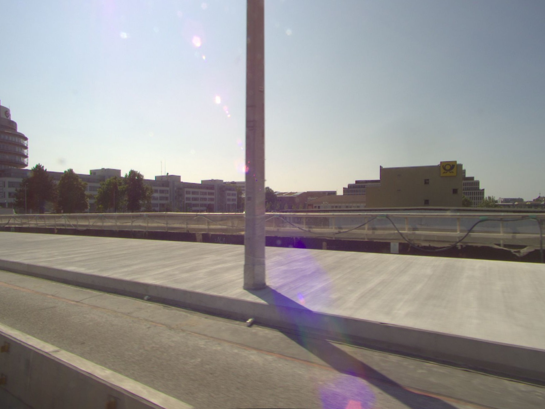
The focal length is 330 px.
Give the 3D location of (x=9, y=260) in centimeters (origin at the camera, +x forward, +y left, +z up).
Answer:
(947, 755, -154)

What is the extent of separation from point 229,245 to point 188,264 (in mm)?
3548

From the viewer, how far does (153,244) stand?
40.2ft

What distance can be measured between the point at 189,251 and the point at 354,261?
5.15 meters

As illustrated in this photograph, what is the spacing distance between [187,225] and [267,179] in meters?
9.06

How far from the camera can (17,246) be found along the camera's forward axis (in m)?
12.5

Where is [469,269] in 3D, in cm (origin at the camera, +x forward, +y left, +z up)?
(701, -411, -130)

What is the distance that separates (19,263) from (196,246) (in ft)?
16.4

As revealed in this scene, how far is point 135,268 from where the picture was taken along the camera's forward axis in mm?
7716

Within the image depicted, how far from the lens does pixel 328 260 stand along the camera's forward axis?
826 cm

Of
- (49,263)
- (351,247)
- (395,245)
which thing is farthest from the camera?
(351,247)

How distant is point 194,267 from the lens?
7715 millimetres

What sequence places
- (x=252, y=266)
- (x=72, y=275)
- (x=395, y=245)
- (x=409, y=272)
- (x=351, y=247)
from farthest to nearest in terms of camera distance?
(x=351, y=247), (x=395, y=245), (x=72, y=275), (x=409, y=272), (x=252, y=266)

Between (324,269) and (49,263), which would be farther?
(49,263)

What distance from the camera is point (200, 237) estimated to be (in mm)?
13688

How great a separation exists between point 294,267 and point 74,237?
12910 mm

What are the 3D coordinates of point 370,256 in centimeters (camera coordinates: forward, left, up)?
(882, -258, -131)

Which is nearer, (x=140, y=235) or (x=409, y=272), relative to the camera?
(x=409, y=272)

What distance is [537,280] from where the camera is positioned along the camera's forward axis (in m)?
6.03

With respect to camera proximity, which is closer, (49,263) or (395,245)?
(49,263)

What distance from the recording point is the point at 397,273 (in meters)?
6.72

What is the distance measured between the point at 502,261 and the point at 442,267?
1.76 m

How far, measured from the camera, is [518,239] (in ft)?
27.0
